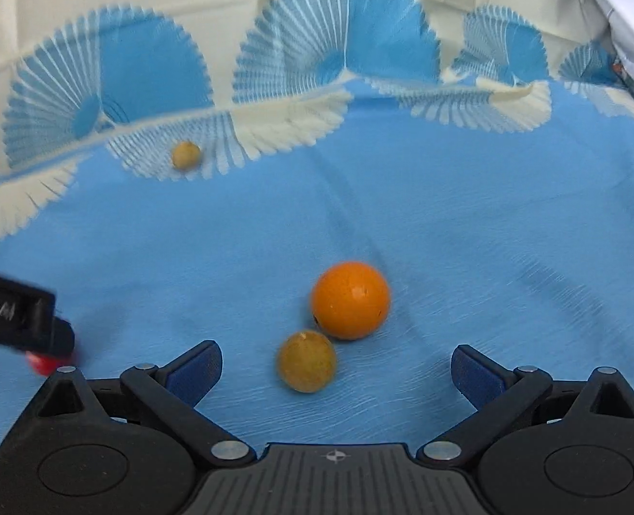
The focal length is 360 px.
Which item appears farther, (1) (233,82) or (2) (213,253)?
(1) (233,82)

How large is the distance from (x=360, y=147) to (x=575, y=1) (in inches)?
23.69

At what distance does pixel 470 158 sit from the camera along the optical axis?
0.27 m

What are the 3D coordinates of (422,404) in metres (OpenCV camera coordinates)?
(0.042, 0.059, 0.132)

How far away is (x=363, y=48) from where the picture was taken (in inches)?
14.49

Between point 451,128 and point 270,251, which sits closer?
point 270,251

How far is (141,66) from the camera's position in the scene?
316mm

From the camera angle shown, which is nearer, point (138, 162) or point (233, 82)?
point (138, 162)

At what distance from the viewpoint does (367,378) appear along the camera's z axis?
143 millimetres

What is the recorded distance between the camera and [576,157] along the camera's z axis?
0.28 m

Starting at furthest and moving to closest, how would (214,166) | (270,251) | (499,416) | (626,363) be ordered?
(214,166) > (270,251) > (626,363) > (499,416)

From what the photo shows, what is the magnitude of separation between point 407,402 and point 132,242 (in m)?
0.19

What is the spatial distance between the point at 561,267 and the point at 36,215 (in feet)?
1.35

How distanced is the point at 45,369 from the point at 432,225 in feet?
0.78

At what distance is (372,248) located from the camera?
0.651 ft

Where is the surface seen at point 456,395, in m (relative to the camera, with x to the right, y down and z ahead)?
(0.057, 0.057, 0.132)

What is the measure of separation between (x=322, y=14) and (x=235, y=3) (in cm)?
9.9

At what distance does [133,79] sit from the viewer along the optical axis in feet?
1.05

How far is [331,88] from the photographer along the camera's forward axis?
0.36 m

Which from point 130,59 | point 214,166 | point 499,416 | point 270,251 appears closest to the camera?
point 499,416

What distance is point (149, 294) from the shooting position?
0.610 feet

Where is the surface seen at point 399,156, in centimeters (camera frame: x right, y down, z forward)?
(6.5, -8.0, 27.3)

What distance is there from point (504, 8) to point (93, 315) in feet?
2.04
